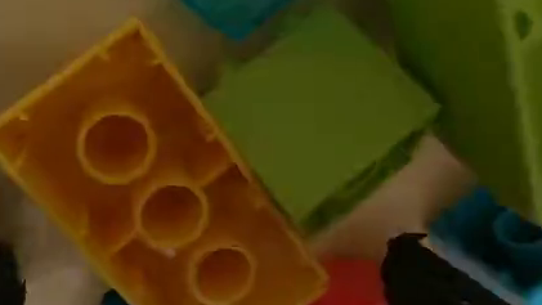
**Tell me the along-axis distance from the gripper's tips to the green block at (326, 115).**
Still 1.1 cm.

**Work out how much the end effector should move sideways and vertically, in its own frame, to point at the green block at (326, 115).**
The gripper should go 2.2 cm right and 2.7 cm up.

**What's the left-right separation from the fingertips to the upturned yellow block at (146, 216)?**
Looks like 1.1 cm left.

